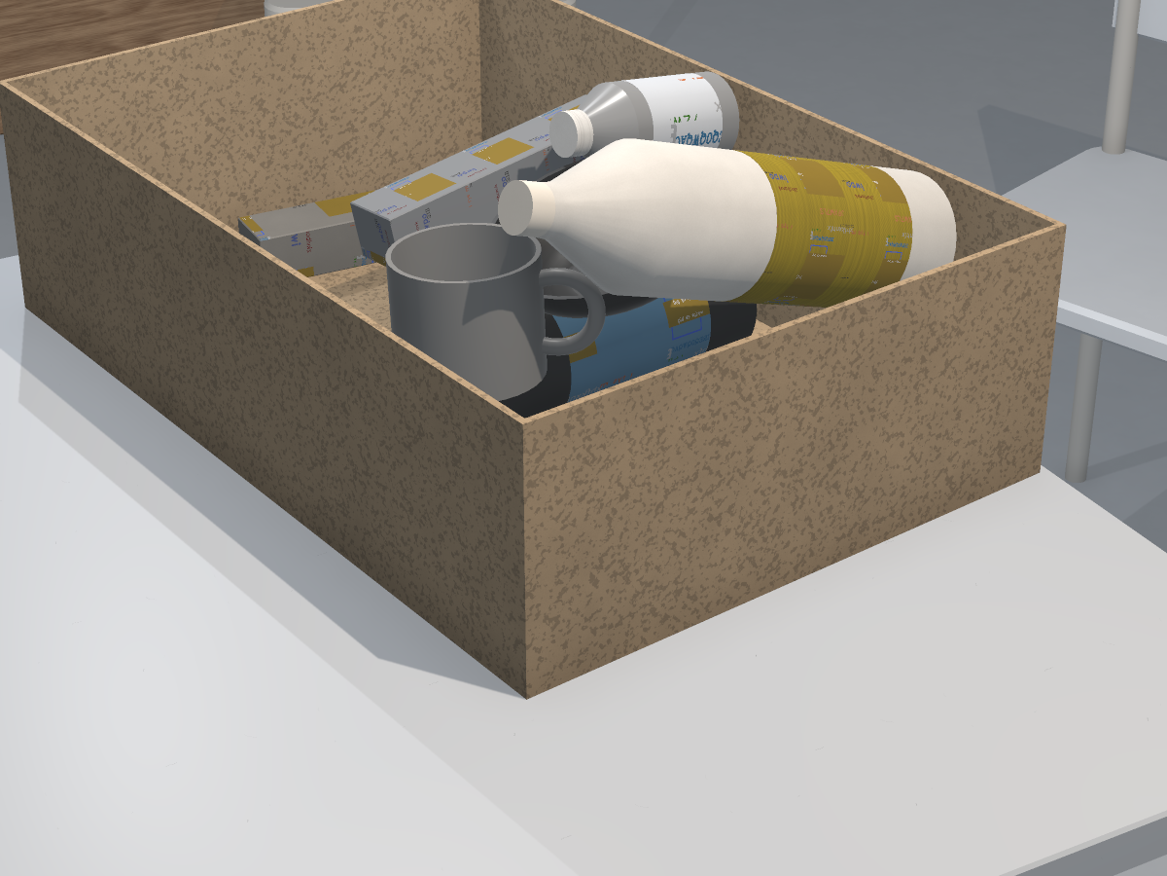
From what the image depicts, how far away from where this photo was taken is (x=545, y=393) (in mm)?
1530

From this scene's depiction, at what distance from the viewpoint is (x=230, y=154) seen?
1.78m

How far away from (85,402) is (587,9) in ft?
10.72

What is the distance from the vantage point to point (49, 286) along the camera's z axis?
168.3 centimetres

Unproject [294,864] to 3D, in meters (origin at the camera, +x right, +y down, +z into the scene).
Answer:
(-0.142, 0.209, 1.196)

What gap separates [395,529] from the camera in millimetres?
1379

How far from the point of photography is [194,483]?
151.7 cm

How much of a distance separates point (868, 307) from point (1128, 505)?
1.84 meters

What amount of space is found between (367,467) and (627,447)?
176mm

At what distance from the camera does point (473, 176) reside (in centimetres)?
161.7

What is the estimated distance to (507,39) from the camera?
72.93 inches

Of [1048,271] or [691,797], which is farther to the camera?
[1048,271]

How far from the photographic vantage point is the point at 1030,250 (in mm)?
1434

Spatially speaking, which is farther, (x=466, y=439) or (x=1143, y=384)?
(x=1143, y=384)

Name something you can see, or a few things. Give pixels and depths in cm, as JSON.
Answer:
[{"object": "mug", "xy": [485, 311], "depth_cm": 136.4}]

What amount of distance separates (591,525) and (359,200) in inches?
16.18

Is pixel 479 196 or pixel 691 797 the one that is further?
pixel 479 196

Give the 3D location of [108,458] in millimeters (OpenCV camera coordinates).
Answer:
(-301, 13, 1544)
